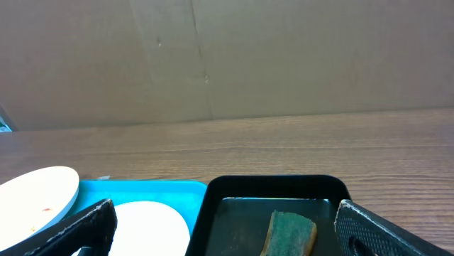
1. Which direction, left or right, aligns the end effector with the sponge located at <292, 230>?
Right.
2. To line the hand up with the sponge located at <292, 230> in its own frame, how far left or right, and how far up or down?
Right 7.7 centimeters / down 14.4 centimeters.
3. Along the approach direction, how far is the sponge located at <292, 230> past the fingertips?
Approx. 11.8 centimeters.
